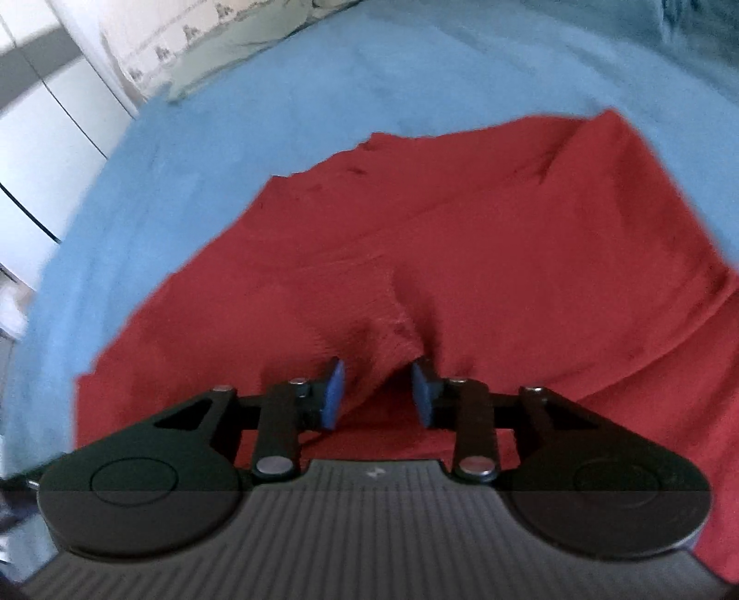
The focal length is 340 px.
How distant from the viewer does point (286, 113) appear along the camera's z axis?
1.423ft

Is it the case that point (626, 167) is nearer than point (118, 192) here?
Yes

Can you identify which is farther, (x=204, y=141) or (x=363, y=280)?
(x=204, y=141)

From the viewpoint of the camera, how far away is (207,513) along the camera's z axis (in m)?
0.043

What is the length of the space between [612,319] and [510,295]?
0.174 feet

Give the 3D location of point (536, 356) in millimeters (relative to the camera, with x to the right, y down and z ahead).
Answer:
(71, 25, 136)

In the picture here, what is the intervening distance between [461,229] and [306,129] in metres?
0.281

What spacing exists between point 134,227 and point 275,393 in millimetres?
486

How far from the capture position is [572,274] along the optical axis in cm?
14.9

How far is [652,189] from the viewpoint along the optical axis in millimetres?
153

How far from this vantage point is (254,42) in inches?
27.61

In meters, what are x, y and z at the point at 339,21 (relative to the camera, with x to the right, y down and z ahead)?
(-0.087, -0.687, 0.635)

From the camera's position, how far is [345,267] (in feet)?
0.636

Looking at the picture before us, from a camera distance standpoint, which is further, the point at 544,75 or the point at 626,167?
the point at 544,75

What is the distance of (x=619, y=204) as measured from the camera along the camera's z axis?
16.1 centimetres

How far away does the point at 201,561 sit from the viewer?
0.034m

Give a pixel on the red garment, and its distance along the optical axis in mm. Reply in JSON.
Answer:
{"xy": [462, 240], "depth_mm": 182}

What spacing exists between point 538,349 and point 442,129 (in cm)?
23.2
